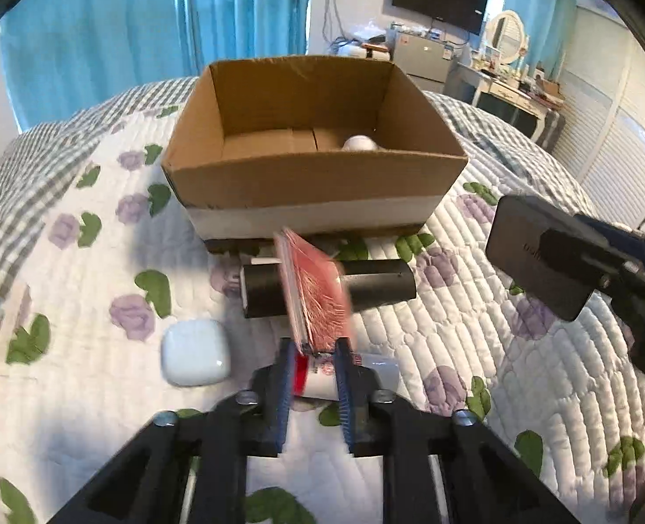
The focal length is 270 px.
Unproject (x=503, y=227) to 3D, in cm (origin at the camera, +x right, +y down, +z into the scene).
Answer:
(9.4, -1.9, 11.7)

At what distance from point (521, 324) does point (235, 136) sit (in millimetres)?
382

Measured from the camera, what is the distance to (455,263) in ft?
0.80

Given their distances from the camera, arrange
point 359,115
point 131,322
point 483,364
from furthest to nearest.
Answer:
point 359,115 → point 483,364 → point 131,322

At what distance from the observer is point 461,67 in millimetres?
1440

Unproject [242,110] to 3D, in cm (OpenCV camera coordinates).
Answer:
(-9.6, -18.7, 28.2)

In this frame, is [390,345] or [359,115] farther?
[359,115]

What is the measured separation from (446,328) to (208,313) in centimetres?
20.0

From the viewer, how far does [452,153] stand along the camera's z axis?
0.639 feet

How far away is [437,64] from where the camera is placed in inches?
51.71

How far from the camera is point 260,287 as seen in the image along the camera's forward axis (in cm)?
18.3

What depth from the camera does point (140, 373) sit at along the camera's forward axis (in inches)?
5.89

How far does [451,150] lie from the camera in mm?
195

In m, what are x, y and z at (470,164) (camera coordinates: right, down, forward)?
(0.202, -0.136, 0.314)

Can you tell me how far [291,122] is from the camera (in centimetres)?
31.6

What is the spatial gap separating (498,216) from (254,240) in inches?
7.25

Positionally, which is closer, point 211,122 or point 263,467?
point 263,467

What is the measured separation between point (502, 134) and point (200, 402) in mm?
612

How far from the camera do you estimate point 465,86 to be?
149.8 centimetres

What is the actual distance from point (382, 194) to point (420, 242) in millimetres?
95

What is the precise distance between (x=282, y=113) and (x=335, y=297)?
0.26 metres

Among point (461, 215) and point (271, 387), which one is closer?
point (271, 387)

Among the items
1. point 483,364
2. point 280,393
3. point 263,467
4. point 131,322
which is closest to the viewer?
point 280,393
